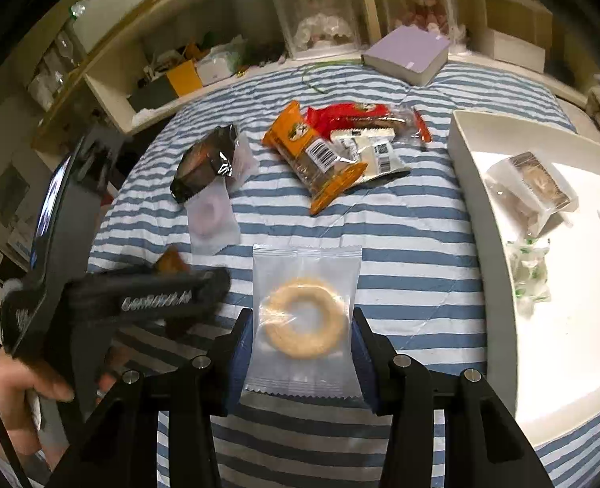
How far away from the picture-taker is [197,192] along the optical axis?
21.9 cm

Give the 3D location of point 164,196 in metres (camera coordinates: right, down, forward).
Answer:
(-0.162, -0.058, 0.260)

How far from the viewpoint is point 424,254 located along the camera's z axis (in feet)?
0.526

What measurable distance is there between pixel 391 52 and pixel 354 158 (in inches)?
9.75

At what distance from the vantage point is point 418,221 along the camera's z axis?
0.569 feet

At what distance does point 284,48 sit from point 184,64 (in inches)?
9.95

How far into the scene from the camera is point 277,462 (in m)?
0.108

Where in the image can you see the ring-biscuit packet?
[304,321]

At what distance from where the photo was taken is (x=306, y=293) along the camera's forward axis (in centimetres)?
11.3

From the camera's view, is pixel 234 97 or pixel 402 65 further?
pixel 234 97

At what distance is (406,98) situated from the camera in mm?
249

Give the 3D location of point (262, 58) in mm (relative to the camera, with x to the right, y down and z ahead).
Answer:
(-90, -455, 470)

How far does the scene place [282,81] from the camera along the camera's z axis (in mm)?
338

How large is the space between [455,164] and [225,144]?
0.220 metres

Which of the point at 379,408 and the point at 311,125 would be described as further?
the point at 311,125

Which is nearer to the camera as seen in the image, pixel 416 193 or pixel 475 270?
pixel 475 270

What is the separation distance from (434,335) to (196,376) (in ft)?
0.457

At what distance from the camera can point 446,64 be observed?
0.903ft
